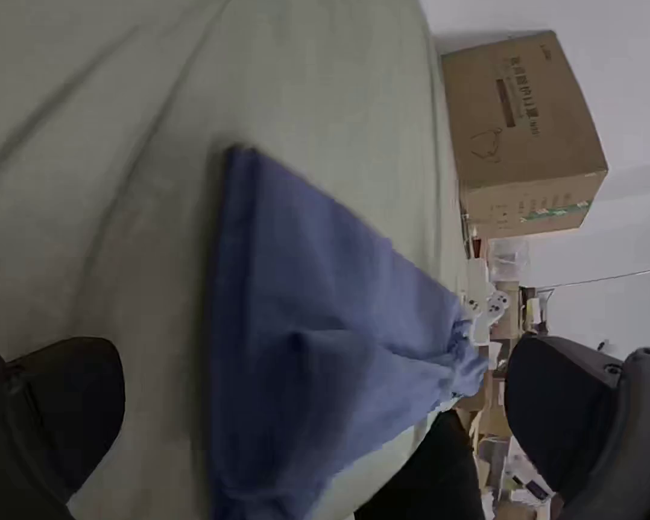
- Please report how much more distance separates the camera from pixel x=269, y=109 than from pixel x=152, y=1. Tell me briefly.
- 7.9 centimetres, approximately.
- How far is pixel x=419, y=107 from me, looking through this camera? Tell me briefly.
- Roughly 58.7 centimetres.
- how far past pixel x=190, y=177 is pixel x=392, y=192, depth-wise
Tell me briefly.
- Pixel x=392, y=192 is 24.8 centimetres farther back.
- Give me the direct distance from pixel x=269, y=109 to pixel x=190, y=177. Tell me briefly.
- 7.8 centimetres
